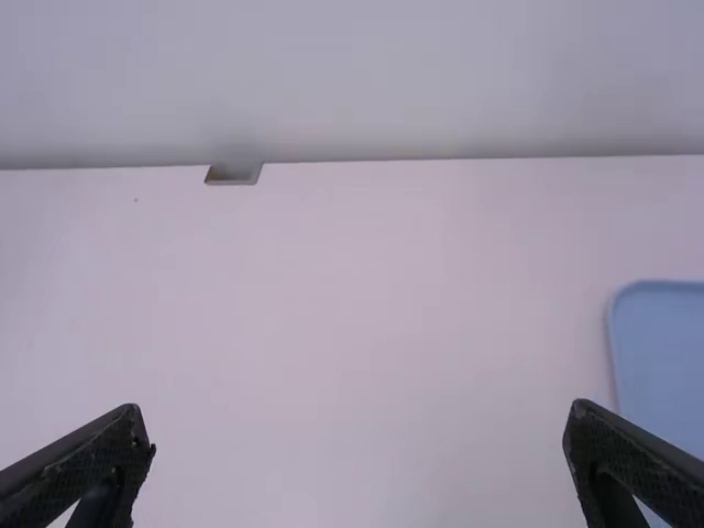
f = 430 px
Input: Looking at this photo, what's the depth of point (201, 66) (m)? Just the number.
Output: 0.419
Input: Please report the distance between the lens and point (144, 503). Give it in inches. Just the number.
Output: 12.3
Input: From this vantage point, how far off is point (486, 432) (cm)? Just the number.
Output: 29.9
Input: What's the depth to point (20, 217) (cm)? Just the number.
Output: 50.8
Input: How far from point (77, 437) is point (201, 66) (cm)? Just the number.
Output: 42.4
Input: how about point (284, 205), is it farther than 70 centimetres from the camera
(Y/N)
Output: N.
